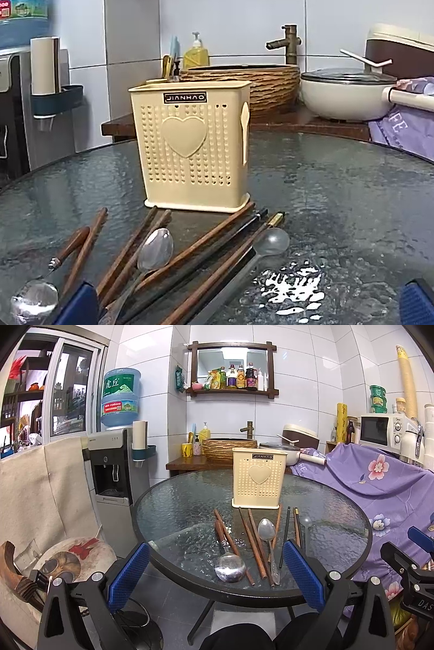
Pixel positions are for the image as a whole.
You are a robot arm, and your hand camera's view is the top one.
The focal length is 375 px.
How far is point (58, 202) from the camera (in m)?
0.508
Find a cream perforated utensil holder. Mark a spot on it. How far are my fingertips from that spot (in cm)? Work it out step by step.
Where the fingertips would meet: at (249, 276), depth ≈ 12.9 cm
Cream perforated utensil holder: at (194, 147), depth ≈ 44.3 cm
Ahead = object depth - fingertip depth = 44.3 - 12.9 = 31.4 cm
Right of the fingertips ≈ -6.4 cm
Down from the fingertips ≈ -6.8 cm
Total distance = sqrt(ahead^2 + right^2 + down^2) = sqrt(31.4^2 + (-6.4)^2 + (-6.8)^2) = 32.8 cm
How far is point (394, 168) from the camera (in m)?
0.626
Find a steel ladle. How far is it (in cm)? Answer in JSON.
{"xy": [35, 298], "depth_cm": 26.9}
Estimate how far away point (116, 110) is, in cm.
119.3
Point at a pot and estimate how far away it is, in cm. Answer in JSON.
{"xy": [344, 95], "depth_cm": 94.5}
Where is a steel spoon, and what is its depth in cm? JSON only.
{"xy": [155, 250], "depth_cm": 34.2}
